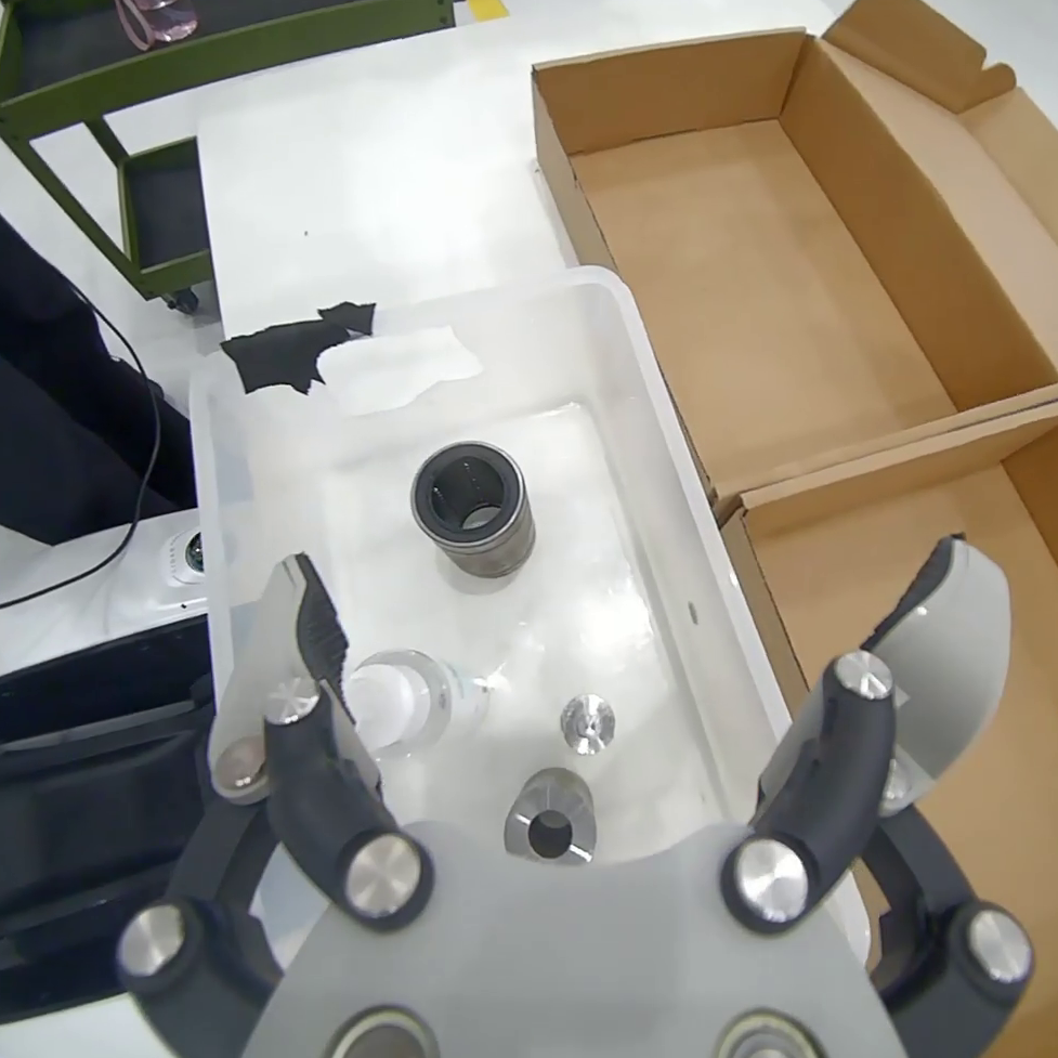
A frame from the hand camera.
the small metal disc @ (587,723) width across (cm) = 2.8
camera-to-small metal disc @ (587,723) distance (cm) = 26.9
